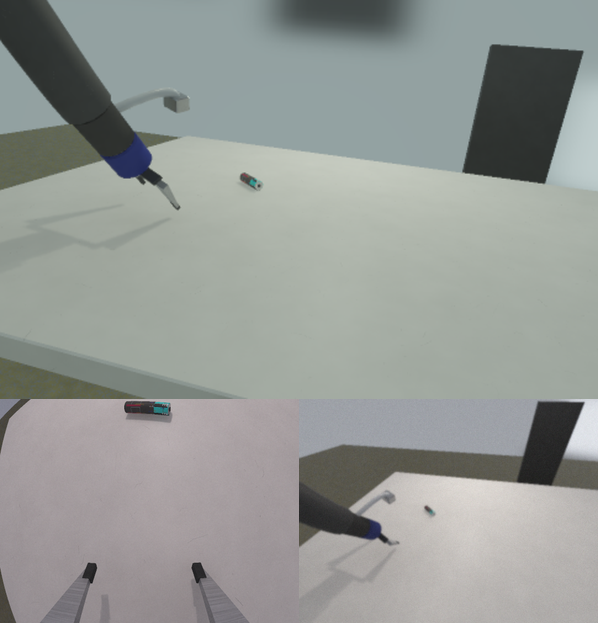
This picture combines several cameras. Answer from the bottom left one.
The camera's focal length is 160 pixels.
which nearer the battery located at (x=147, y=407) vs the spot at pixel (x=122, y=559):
The spot at pixel (x=122, y=559).
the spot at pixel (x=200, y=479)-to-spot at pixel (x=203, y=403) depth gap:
3.1 centimetres.
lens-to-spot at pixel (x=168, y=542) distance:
17.0 centimetres.
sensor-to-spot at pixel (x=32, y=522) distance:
21.1 centimetres.
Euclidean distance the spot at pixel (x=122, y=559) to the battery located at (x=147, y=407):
21.3 centimetres.
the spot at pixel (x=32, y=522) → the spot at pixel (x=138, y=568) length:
19.1 centimetres.
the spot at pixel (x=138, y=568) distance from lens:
16.8 centimetres.
